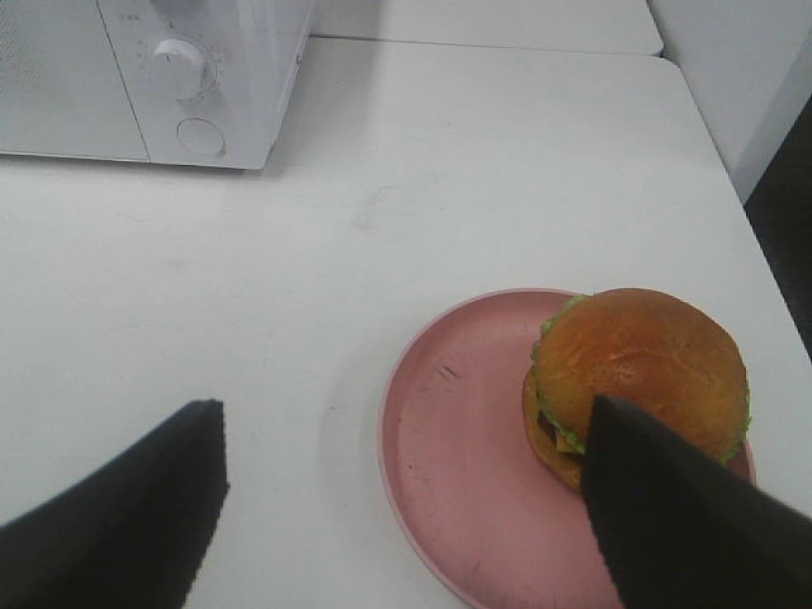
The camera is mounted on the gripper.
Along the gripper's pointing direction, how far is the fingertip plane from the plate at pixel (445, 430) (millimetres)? That'd be 229 mm.
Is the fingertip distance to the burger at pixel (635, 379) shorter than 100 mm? No.
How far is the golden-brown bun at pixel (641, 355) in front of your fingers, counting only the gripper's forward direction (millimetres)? Something like 159 mm.
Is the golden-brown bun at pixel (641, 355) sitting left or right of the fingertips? Right for the golden-brown bun at pixel (641, 355).
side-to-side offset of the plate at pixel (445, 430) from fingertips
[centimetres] 2.9 cm to the right or so.
